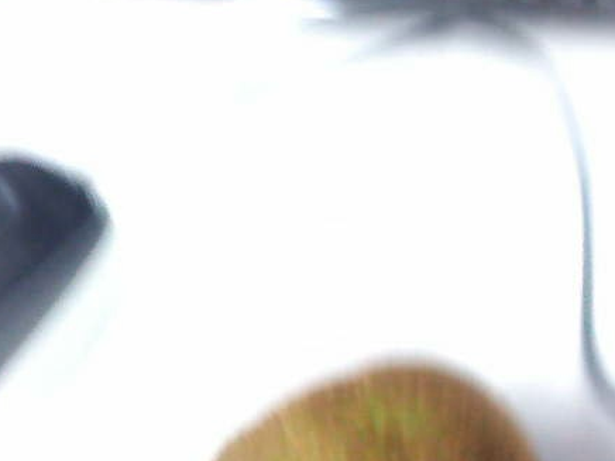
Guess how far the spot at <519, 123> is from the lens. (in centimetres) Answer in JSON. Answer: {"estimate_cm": 19.1}
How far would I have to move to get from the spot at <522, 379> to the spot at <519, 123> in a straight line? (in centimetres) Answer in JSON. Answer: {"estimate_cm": 7.5}
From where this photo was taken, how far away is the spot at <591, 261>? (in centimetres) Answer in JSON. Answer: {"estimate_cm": 17.5}
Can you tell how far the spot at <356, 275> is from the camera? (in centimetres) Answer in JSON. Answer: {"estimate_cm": 18.8}
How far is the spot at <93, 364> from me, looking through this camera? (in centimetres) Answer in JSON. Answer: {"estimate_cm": 19.8}
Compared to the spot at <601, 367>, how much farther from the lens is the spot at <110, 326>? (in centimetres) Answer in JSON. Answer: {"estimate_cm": 3.5}
